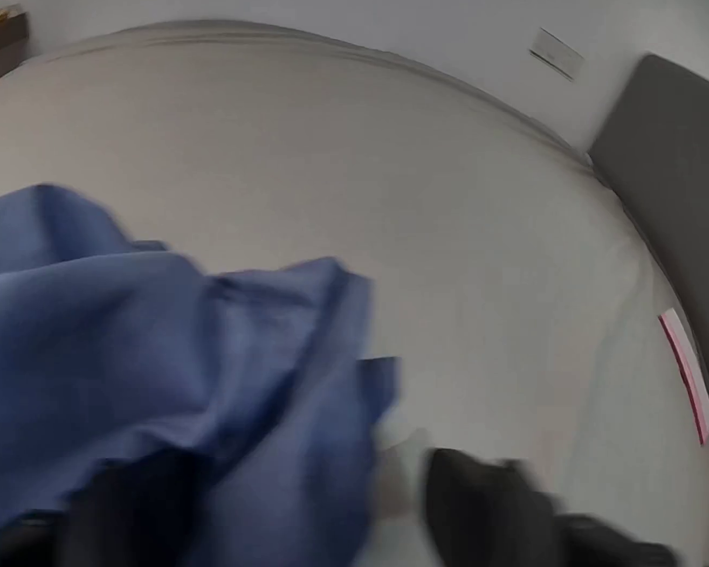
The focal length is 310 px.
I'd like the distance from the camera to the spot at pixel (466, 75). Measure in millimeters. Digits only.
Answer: 774
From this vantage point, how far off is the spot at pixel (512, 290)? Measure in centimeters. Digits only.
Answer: 19.6
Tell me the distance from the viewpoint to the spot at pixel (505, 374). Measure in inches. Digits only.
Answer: 5.9
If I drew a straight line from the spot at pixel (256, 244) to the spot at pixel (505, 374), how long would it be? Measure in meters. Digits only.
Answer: 0.151
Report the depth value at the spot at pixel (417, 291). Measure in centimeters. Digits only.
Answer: 16.6
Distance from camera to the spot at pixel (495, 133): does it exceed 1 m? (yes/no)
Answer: No.
